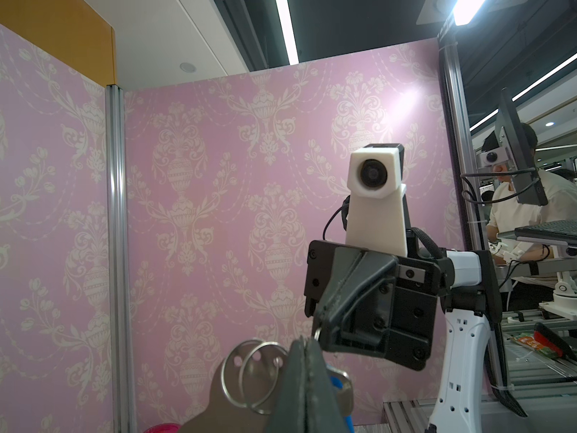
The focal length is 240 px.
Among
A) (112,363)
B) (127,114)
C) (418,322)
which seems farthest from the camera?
(127,114)

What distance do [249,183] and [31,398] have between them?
0.631 m

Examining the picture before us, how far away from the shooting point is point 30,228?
0.568 m

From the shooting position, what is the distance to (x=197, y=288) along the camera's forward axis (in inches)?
29.09

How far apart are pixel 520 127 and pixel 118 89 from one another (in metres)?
1.065

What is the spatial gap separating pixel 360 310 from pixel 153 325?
776 mm

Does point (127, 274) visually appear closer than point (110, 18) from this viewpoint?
Yes

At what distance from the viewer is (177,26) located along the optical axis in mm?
1914

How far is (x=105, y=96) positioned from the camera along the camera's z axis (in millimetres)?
776

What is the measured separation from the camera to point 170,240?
2.491 ft

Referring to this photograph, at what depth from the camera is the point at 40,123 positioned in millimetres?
604

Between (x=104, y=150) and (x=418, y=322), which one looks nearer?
(x=418, y=322)

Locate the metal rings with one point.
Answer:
[251, 371]

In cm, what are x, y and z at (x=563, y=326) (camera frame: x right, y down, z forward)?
(102.6, 38.4, 83.6)

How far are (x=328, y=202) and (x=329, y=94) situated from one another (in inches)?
11.89

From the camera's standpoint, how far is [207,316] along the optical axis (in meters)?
0.729

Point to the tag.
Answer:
(337, 386)

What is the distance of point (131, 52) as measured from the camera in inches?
81.25

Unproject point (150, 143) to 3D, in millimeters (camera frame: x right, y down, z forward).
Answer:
(-426, -213, 787)
